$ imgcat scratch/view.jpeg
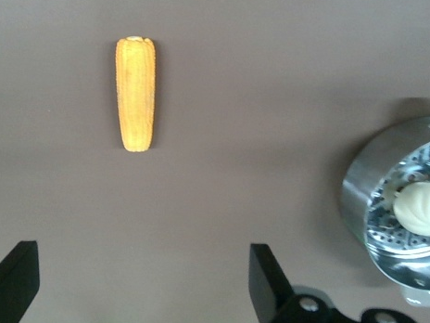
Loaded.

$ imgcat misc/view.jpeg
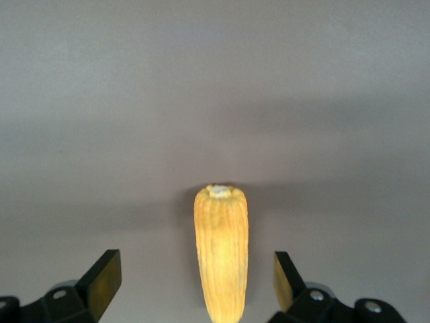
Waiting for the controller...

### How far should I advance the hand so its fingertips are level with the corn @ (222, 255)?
~69 millimeters

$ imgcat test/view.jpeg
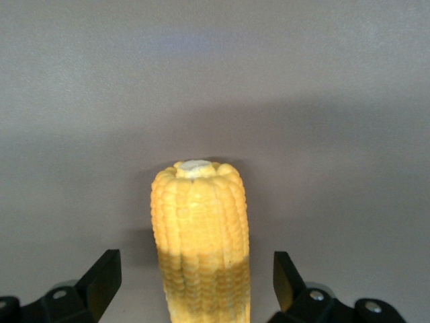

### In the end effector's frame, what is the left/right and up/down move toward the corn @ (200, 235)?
right by 3 millimeters, then up by 30 millimeters

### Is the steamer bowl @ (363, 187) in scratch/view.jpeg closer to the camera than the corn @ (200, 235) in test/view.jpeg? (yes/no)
no

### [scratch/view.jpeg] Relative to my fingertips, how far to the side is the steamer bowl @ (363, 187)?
right by 274 millimeters

